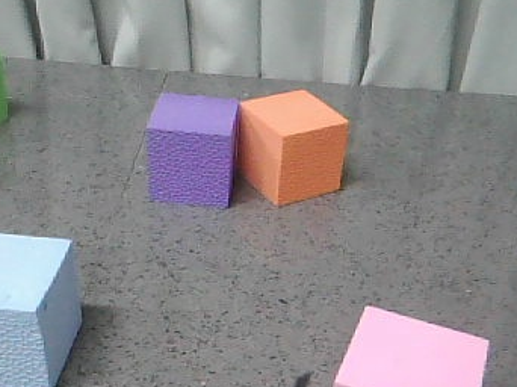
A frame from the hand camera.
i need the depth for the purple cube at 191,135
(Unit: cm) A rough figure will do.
52 cm.
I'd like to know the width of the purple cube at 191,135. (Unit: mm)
62 mm.
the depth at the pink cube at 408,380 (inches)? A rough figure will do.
13 in.
